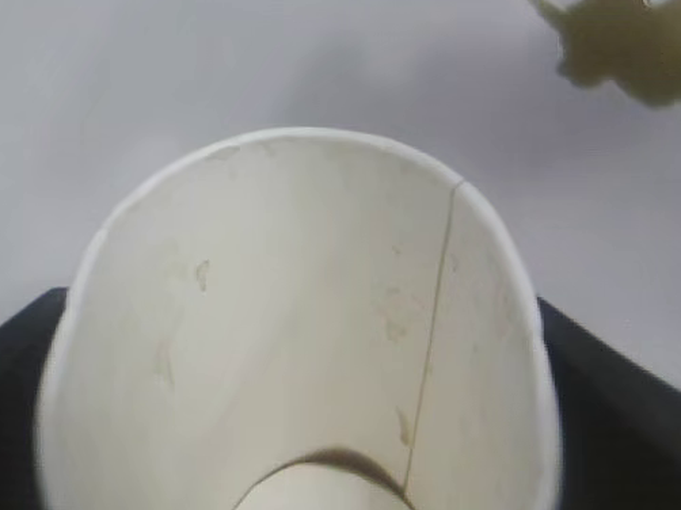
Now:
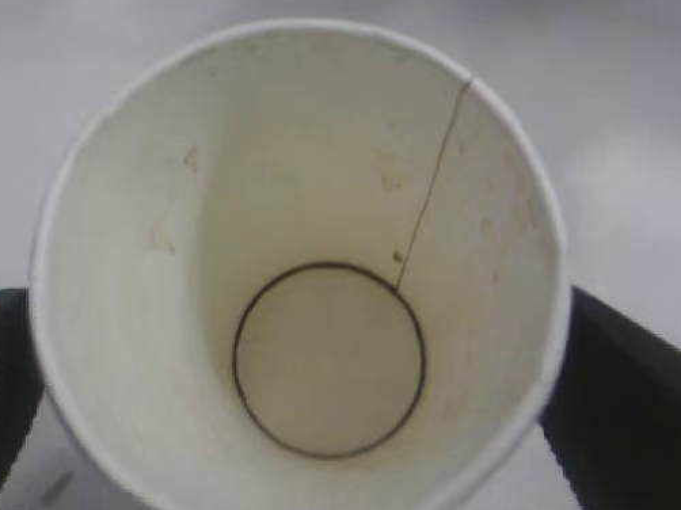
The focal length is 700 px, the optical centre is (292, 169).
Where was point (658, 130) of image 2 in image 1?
[654, 292]
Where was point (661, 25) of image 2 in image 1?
[671, 175]
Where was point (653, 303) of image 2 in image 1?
hidden
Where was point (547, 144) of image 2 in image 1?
hidden
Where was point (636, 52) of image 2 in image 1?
[642, 207]
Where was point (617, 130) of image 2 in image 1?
[615, 291]
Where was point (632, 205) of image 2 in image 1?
hidden
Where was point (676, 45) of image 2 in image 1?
out of view
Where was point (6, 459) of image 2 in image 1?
on the gripper
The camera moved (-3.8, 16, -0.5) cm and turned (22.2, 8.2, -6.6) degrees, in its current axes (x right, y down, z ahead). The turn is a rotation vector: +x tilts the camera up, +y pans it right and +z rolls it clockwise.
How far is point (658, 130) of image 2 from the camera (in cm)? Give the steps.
In image 1: (654, 292)
Lens distortion: small
Corrected for the turn = (654, 292) rotated by (-22.2, -8.2, 6.6) degrees = (548, 632)
Parallax in y = 632 - 130 = 502 px
Pixels from centre = 632 - 169 = 463 px
Depth = (focal length * move down - pixels from centre * move ahead) / parallax = (700 * 16 - 463 * (-0.5)) / 502 = (11200 - (-231.5)) / 502 = 11431.5 / 502 = 22.8 cm
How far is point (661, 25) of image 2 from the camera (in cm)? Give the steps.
In image 1: (671, 175)
Lens distortion: small
Corrected for the turn = (671, 175) rotated by (-22.2, -8.2, 6.6) degrees = (558, 492)
Parallax in y = 492 - 25 = 467 px
Pixels from centre = 492 - 169 = 323 px
Depth = (focal length * move down - pixels from centre * move ahead) / parallax = (700 * 16 - 323 * (-0.5)) / 467 = (11200 - (-161.5)) / 467 = 11361.5 / 467 = 24.3 cm
